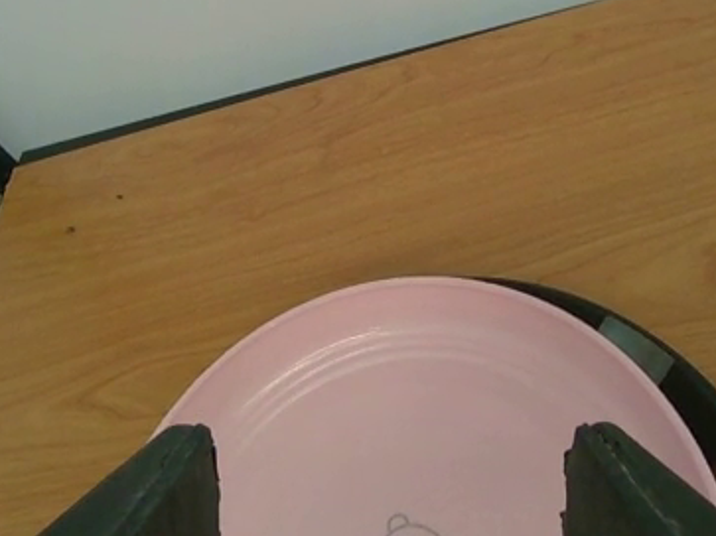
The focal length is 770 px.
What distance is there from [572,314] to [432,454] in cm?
6.9

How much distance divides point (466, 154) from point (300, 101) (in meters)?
0.128

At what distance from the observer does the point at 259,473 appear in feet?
0.958

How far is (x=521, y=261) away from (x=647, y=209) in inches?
2.50

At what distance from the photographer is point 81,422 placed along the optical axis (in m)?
0.400

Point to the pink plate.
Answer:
[383, 387]

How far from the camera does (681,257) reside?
337mm

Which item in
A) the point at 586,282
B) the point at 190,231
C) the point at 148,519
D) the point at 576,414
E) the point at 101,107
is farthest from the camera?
the point at 101,107

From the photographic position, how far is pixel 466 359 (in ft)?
0.924

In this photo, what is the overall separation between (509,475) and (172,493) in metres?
0.196

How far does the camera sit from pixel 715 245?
0.335 metres

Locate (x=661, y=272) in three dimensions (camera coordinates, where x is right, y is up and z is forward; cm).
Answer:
(13.3, -0.2, 33.6)

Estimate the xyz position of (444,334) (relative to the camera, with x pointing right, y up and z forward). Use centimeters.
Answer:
(3.2, -2.4, 28.5)

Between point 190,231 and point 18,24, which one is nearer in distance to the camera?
point 190,231

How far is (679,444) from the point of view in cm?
22.8

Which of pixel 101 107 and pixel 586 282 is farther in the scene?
pixel 101 107

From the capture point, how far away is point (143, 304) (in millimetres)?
432

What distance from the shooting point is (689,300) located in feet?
1.067
